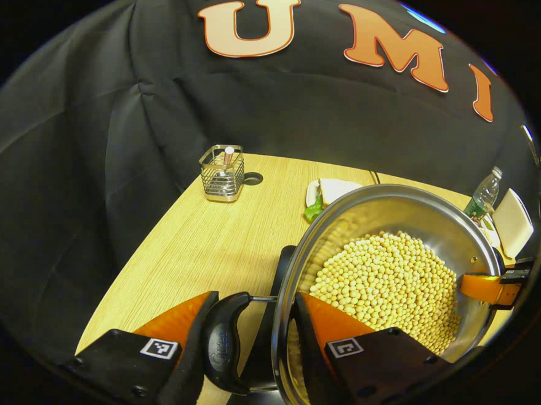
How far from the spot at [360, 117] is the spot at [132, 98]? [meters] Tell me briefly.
I get 0.817 m.

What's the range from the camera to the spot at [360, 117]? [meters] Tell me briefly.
It's 0.484 m away.

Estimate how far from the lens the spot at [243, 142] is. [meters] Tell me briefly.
That's 0.631 m.

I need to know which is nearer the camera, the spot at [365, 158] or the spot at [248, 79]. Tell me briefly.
The spot at [248, 79] is nearer.

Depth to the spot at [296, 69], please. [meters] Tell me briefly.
0.413 m.

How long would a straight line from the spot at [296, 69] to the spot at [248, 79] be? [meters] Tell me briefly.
Estimated: 0.143 m.

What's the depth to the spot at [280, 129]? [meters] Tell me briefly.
Close to 0.570 m.

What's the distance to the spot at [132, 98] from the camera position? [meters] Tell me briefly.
Estimated at 0.524 m.

